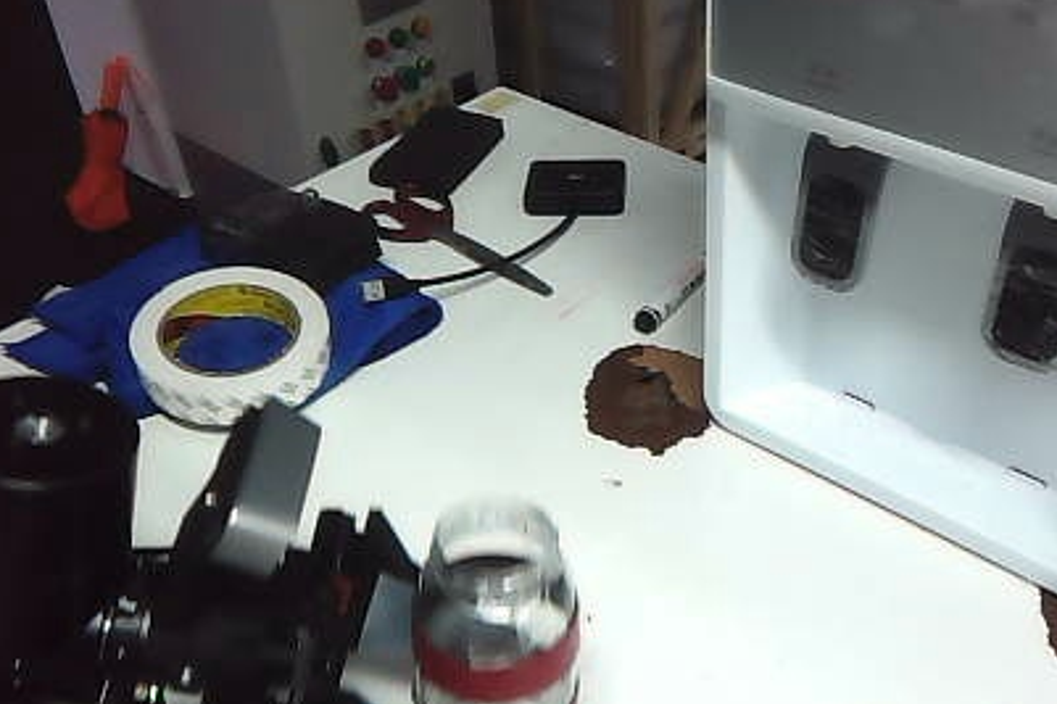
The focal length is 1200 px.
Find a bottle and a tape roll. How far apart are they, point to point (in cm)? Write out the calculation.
Bottle: at (499, 599), depth ≈ 43.3 cm
Tape roll: at (206, 396), depth ≈ 68.3 cm
Gap in the image plane ≈ 20.8 cm
Depth gap = 68.3 − 43.3 = 25.0 cm
Total distance = √(gap in the image plane² + depth gap²) = √(20.8² + 25.0²) = 32.5 cm
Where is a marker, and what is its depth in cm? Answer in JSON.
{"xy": [649, 315], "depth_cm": 77.7}
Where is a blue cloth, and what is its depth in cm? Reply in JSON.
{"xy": [88, 317], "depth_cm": 77.9}
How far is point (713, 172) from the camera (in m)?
0.597
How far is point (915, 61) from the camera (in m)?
0.473
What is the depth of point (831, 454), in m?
0.659
